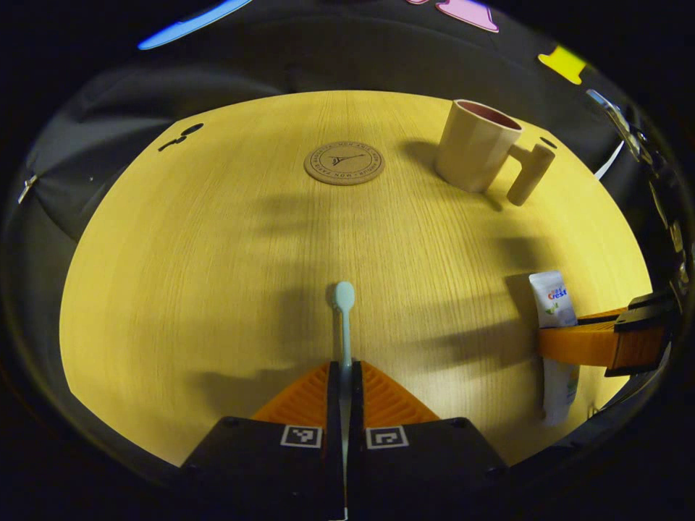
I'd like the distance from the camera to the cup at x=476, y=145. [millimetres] It's roughly 170 mm from the lens.
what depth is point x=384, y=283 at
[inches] Depth: 6.9 in.
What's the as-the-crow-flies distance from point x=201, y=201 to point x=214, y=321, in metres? roughly 0.166 m
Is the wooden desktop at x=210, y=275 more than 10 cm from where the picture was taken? yes
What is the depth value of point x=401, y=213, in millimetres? Roughly 212 mm from the viewpoint.
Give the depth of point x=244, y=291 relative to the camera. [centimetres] It's about 17.1 cm away.
